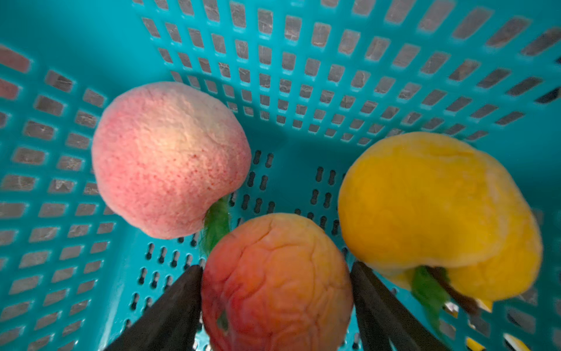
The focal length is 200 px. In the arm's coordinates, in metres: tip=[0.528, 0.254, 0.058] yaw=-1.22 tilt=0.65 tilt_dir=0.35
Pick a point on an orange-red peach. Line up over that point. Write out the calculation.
Orange-red peach: pixel (273, 282)
Spot straight below the gripper: (277, 282)
Error right in the image ≈ -0.001 m
Error up in the image ≈ 0.008 m
Image right, in the arm's axes = (cos(yaw), sin(yaw)) = (cos(-1.22), sin(-1.22)) = (0.344, -0.939)
Image up, in the arm's axes = (-sin(yaw), cos(yaw)) = (0.939, 0.344)
Move = error right * image right + error up * image up = -0.001 * (0.344, -0.939) + 0.008 * (0.939, 0.344) = (0.007, 0.004) m
New position = tip + move = (0.528, 0.254) + (0.007, 0.004) = (0.535, 0.258) m
Distance to move = sqrt(0.007^2 + 0.004^2) = 0.008 m
Already lined up (within 0.02 m)? 0.008 < 0.02, so yes
